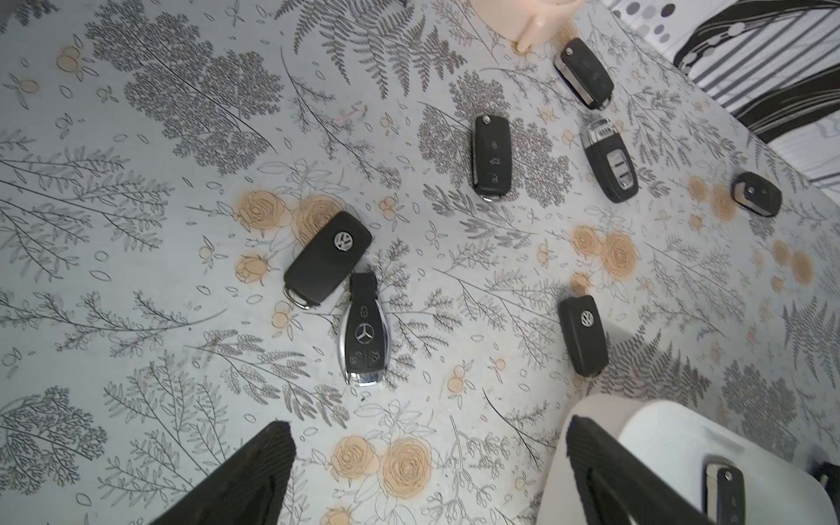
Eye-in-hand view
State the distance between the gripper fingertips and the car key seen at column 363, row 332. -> Approx. 0.120 metres.
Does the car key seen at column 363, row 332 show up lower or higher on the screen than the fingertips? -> Higher.
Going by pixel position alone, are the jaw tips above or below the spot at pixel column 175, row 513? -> Above.
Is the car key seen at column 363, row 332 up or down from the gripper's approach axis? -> Down.
